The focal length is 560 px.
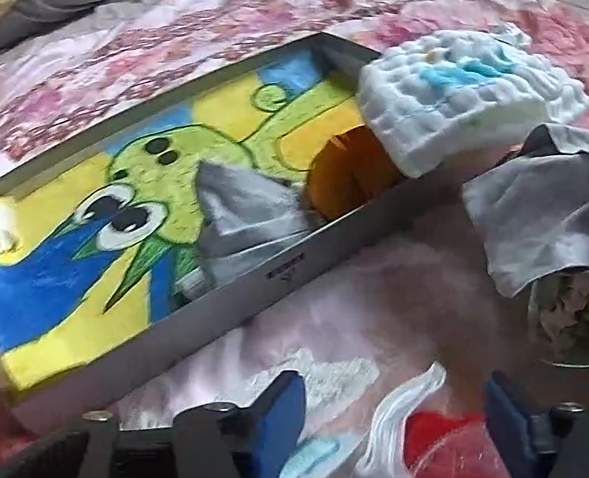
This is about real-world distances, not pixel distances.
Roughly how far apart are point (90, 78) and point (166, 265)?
37.4 centimetres

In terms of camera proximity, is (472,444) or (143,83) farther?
(143,83)

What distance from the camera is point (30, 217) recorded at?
1.395 ft

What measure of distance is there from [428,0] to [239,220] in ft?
1.473

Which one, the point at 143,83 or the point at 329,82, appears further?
the point at 143,83

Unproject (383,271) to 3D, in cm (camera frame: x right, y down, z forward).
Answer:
(5.0, 1.8, 31.0)

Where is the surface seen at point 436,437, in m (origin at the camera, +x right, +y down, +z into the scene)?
(0.046, 0.067, 0.176)

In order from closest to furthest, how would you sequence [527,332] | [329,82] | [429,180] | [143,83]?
[527,332] → [429,180] → [329,82] → [143,83]

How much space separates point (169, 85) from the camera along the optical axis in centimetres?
54.7

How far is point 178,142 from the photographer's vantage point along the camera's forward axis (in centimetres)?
46.0

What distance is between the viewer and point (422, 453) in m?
0.171

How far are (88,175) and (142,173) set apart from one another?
5.3 cm

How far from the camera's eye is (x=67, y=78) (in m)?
0.637

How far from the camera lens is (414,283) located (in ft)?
0.980

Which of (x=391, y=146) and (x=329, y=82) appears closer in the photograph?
(x=391, y=146)

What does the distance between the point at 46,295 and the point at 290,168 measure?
19.6 cm

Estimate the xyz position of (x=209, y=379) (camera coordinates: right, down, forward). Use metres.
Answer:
(-0.045, 0.072, 0.282)

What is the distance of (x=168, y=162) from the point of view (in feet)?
1.454

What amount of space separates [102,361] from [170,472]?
0.621ft

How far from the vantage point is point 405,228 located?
330 mm

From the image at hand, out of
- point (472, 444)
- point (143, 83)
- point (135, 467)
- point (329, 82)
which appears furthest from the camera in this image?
point (143, 83)

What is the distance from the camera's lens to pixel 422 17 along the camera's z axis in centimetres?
56.5

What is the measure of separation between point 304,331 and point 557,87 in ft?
0.625
